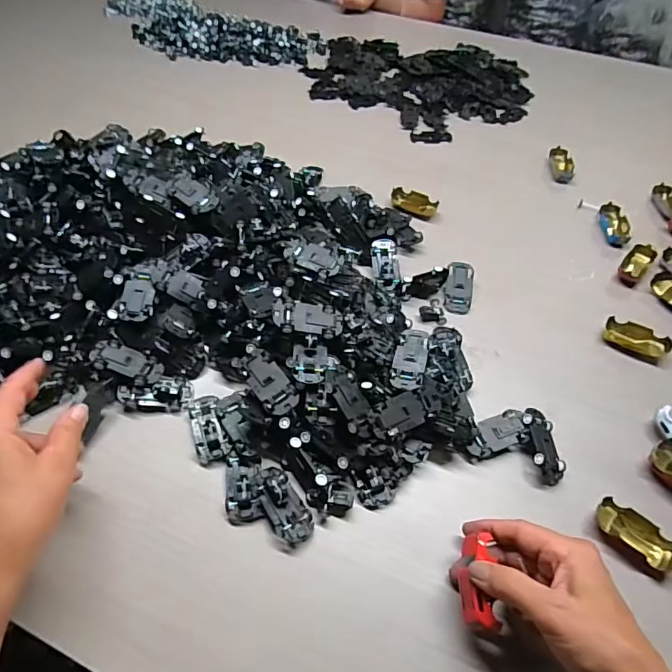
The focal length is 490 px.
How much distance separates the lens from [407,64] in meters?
0.888

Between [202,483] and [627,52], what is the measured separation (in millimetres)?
2185

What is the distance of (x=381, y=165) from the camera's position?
714 millimetres

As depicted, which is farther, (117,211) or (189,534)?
(117,211)

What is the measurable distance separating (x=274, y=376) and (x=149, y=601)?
0.193 meters

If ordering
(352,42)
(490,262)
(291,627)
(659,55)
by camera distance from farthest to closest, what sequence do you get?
(659,55)
(352,42)
(490,262)
(291,627)

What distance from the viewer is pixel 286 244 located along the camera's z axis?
532 mm

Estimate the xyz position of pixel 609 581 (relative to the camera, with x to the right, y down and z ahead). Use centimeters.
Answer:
(17.4, 15.6, 31.1)

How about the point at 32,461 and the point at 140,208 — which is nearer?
the point at 32,461

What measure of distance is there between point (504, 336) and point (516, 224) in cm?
20.2

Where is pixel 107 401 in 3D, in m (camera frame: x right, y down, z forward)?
(-0.207, 0.059, 0.445)

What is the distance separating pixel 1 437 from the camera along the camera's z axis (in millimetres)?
315

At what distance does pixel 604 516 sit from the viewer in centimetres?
40.7

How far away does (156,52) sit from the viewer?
922mm

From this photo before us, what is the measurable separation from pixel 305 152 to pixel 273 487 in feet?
1.714

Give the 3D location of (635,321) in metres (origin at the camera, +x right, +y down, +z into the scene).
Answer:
(0.327, -0.015, 0.535)

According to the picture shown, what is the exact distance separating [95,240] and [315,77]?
0.553 metres

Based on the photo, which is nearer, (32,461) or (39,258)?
(32,461)

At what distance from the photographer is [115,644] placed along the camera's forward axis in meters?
0.345

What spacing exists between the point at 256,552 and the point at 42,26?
116.1 centimetres

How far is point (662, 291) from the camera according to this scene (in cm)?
57.2

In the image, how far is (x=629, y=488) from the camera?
42.6 cm

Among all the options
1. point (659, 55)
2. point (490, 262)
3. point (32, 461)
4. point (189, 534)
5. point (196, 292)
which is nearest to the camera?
point (32, 461)
